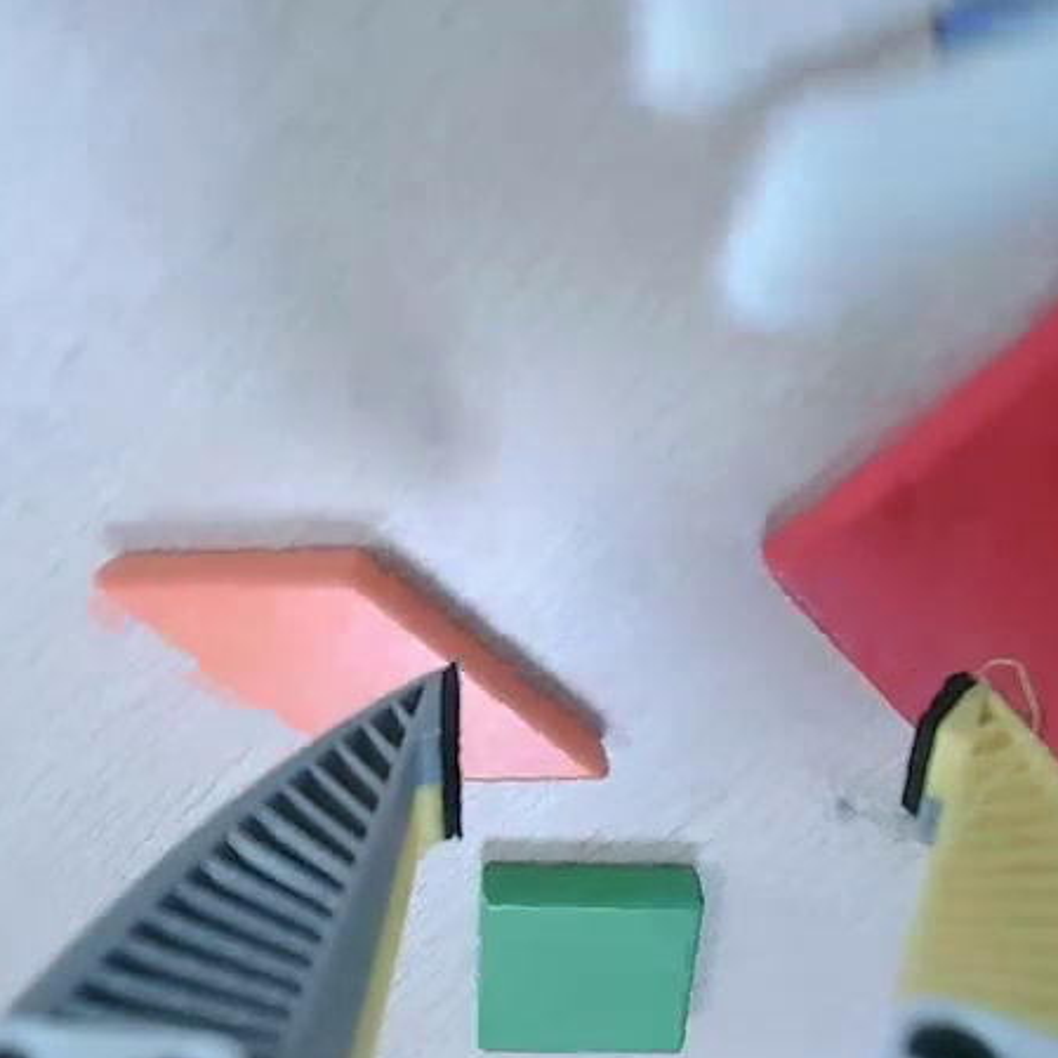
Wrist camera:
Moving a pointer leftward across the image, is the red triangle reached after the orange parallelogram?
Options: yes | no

no

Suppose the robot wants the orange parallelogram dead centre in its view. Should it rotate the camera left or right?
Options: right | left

left

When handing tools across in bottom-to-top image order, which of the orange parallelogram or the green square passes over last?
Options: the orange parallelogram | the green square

the orange parallelogram

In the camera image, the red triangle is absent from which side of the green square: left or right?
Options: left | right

left

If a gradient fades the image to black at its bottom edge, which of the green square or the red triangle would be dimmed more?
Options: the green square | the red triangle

the green square

